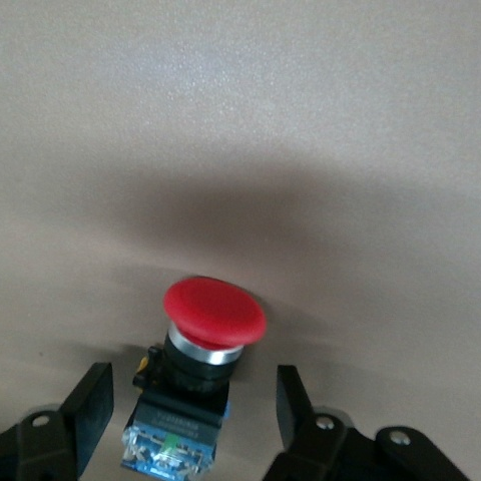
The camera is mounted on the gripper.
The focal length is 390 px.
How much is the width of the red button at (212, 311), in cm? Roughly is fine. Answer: 4 centimeters.
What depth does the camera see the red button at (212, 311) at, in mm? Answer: 143 millimeters.
